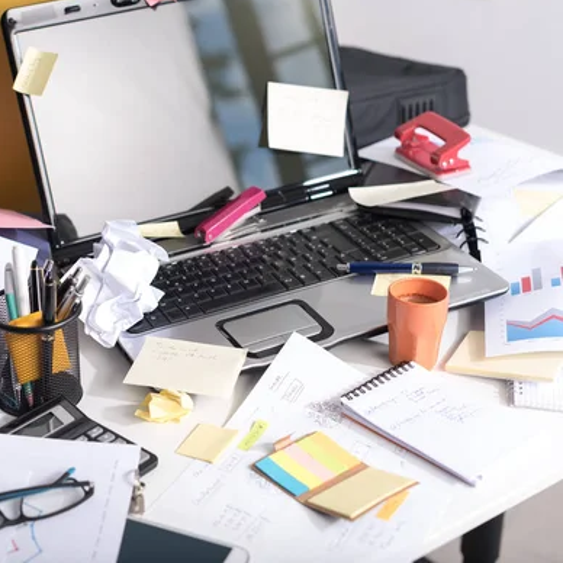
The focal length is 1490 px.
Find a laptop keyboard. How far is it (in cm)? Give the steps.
Location: (276, 264)
Opposite edges: (128, 331), (421, 232)
Size in the image = √((421 − 128)² + (331 − 232)²) = 309 px
Actual size ≈ 31.7 cm
Distance = focal length × actual size / size in the image = 1490 × 31.7 / 309 = 152.9 cm
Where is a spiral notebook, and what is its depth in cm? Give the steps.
Location: (436, 420)
Opposite edges: (354, 389), (512, 449)
Size in the image = √((512 − 354)² + (449 − 389)²) = 169 px
Actual size ≈ 15.1 cm
Distance = focal length × actual size / size in the image = 1490 × 15.1 / 169 = 133.1 cm
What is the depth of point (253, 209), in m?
1.609
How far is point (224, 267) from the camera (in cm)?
152.7
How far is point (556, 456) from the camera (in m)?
1.301
